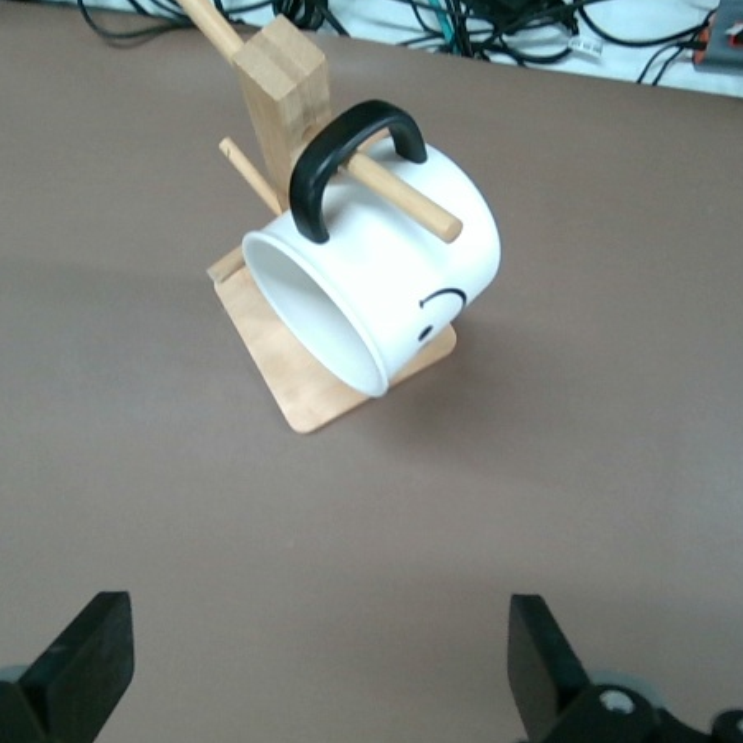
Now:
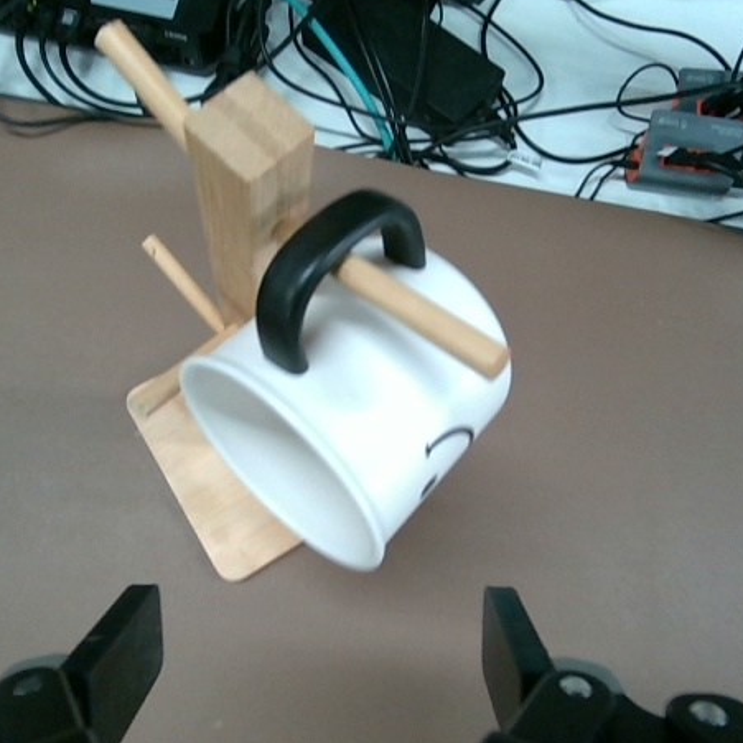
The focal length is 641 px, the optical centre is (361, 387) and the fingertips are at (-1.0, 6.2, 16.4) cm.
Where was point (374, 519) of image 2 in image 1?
[378, 356]
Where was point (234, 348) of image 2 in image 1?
[278, 225]
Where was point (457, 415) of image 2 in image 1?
[449, 279]
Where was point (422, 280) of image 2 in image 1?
[416, 171]
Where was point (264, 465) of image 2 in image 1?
[312, 324]
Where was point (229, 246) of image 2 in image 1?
[274, 147]
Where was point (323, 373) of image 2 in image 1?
[341, 243]
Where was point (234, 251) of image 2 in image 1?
[278, 151]
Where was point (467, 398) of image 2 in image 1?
[457, 265]
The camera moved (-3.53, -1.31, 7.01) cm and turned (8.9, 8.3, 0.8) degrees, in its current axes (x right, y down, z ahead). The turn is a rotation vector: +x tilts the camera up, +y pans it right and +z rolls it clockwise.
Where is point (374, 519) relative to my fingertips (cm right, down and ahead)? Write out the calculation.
Same point in image 1: (378, 356)
Lens distortion: small
Without the rotation = (378, 356) rotated by (-8.9, -8.3, -0.8) degrees = (285, 457)
Shift in x = 285 - 374 = -89 px
Pixels from centre = 285 - 361 = -76 px
Depth = (focal length * move right - pixels from centre * move ahead) / shift = (641 * (-3.53) - (-76) * 7.01) / (-89) = (-2262.73 - (-532.76)) / (-89) = -1729.97 / (-89) = 19.4 cm
Right of the camera = (x - centre x) * depth / focal length = (374 - 361) * 19.4 / 641 = 0.4 cm
Down from the camera = (y - centre y) * depth / focal length = (519 - 387) * 19.4 / 641 = 4.0 cm
From the fingertips = (right, down, depth) - fingertips = (0.4, 4.0, 19.4) - (-1.0, 6.2, 16.4) = (1.4, -2.2, 3.0) cm
Is that point where the fingertips would close? no
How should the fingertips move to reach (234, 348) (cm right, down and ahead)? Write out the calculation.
Same point in image 1: (278, 225)
Lens distortion: small
Without the rotation = (278, 225) rotated by (-8.9, -8.3, -0.8) degrees = (183, 326)
Shift in x = 183 - 234 = -51 px
Pixels from centre = 183 - 361 = -178 px
Depth = (focal length * move right - pixels from centre * move ahead) / shift = (641 * (-3.53) - (-178) * 7.01) / (-51) = (-2262.73 - (-1247.78)) / (-51) = -1014.95 / (-51) = 19.9 cm
Right of the camera = (x - centre x) * depth / focal length = (234 - 361) * 19.9 / 641 = -3.9 cm
Down from the camera = (y - centre y) * depth / focal length = (348 - 387) * 19.9 / 641 = -1.2 cm
From the fingertips = (right, down, depth) - fingertips = (-3.9, -1.2, 19.9) - (-1.0, 6.2, 16.4) = (-2.9, -7.4, 3.5) cm
Is that point where the fingertips would close? no
